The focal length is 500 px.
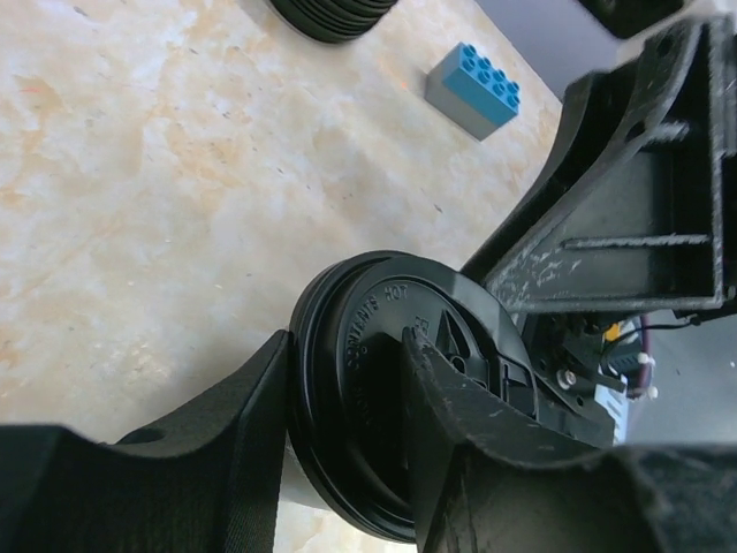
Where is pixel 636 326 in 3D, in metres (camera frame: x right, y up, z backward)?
(0.240, -0.045, -0.456)

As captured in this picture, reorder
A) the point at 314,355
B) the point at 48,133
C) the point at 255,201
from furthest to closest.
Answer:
1. the point at 255,201
2. the point at 48,133
3. the point at 314,355

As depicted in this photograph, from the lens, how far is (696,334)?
1.701 ft

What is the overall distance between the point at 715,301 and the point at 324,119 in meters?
0.230

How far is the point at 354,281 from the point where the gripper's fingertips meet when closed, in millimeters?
18

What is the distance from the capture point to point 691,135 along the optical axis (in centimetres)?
17.9

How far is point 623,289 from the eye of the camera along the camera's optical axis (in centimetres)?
18.6

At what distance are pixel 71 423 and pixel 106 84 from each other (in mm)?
157

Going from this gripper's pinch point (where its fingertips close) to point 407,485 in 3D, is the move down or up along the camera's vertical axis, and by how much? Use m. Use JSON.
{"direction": "down", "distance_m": 0.036}

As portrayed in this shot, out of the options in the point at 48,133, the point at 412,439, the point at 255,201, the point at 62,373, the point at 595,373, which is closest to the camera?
the point at 412,439

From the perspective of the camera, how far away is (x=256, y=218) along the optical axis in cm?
25.7

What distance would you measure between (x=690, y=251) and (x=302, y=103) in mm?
223

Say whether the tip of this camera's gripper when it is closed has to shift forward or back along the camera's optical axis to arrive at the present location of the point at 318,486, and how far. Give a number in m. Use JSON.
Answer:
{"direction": "back", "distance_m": 0.018}

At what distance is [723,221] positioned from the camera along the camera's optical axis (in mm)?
189

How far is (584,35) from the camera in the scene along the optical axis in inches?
21.83

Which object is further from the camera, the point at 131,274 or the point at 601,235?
the point at 131,274

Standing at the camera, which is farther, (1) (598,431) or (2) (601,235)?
(1) (598,431)

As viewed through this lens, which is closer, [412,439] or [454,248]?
[412,439]

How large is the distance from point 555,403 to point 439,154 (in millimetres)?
194

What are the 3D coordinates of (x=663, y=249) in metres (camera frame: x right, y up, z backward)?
(0.108, 0.010, -0.187)

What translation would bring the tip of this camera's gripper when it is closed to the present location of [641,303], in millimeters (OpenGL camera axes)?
(104, 10, -31)

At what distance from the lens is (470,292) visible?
169 mm

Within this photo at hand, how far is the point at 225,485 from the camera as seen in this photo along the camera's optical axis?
6.5 cm

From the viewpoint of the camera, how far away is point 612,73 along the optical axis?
0.725 feet

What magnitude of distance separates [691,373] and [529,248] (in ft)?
1.328

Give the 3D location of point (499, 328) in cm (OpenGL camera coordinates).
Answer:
(4.3, -1.7, -16.8)

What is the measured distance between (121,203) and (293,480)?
144 mm
